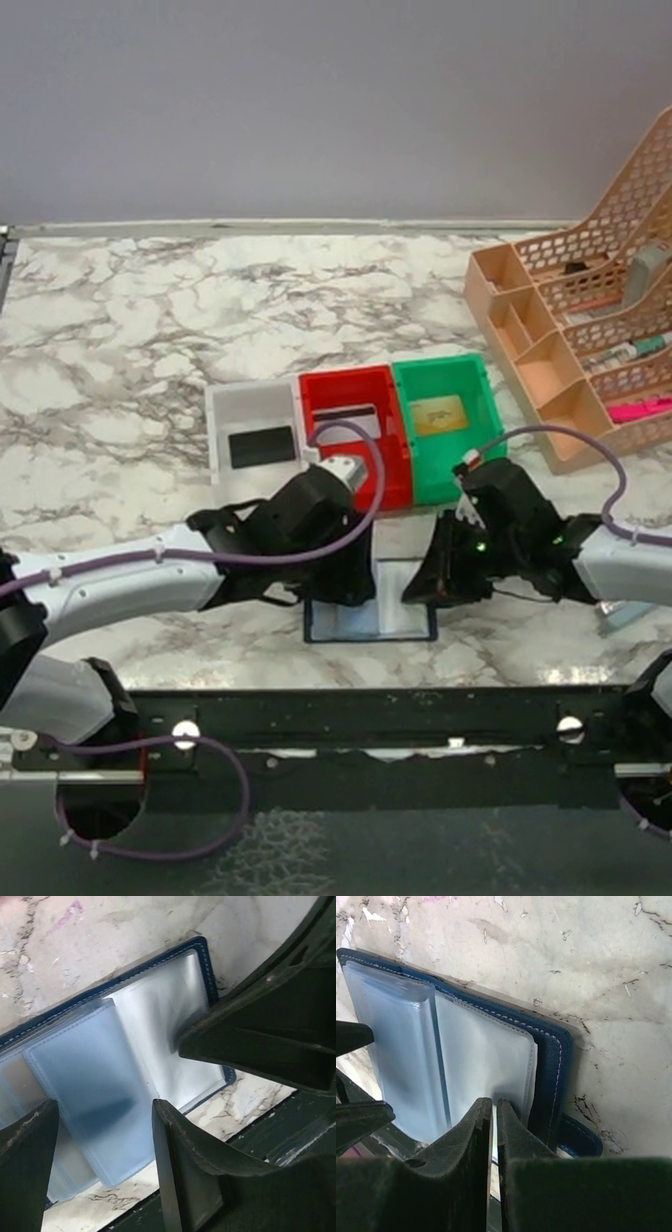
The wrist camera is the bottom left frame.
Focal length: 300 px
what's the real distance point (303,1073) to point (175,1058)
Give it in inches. About 2.9 in
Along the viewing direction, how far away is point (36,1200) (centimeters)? About 10.0 cm
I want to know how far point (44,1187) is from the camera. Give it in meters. About 0.111 m
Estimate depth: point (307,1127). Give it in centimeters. About 31.1 cm
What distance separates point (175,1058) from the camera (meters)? About 0.198 m
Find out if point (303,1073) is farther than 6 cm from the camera Yes
